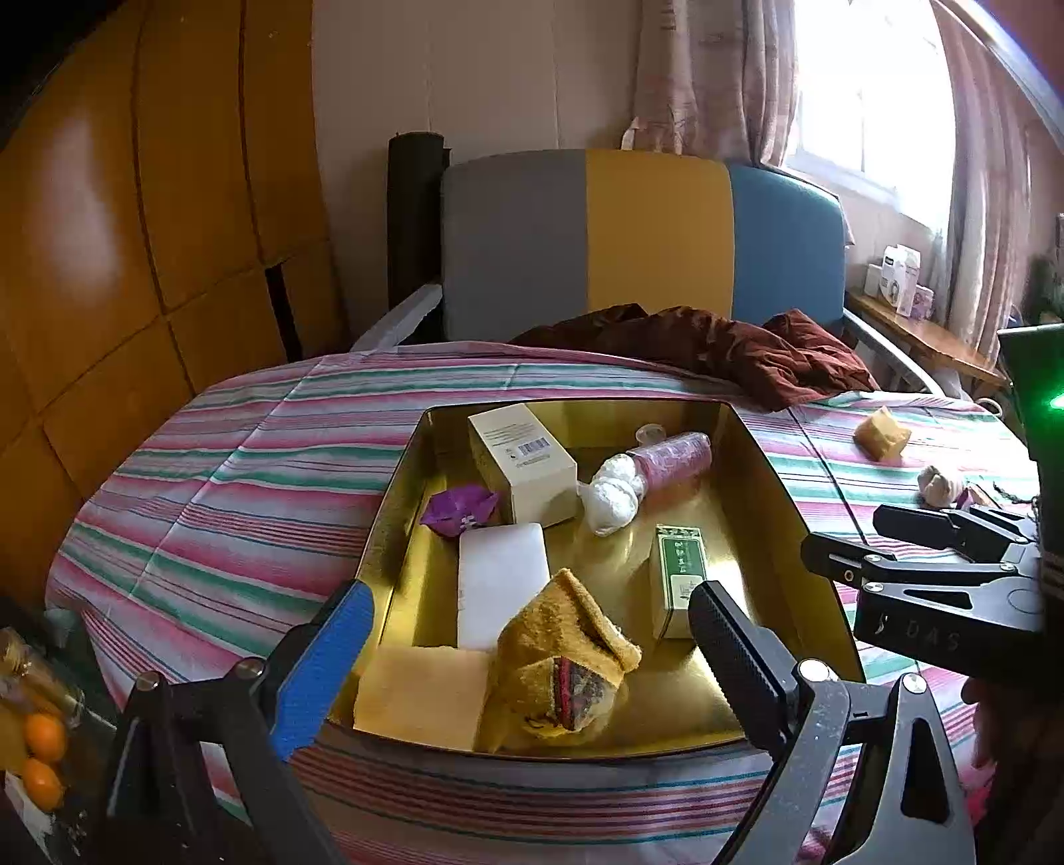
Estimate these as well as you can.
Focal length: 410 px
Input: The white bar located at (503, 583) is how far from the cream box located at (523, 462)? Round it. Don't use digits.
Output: nine centimetres
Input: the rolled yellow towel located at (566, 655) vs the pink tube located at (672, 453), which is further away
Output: the pink tube
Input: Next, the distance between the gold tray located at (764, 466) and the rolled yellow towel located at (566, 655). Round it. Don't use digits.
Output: twenty-one centimetres
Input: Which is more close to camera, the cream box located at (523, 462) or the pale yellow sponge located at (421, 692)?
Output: the pale yellow sponge
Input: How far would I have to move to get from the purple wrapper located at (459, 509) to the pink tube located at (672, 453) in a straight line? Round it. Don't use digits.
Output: seventeen centimetres
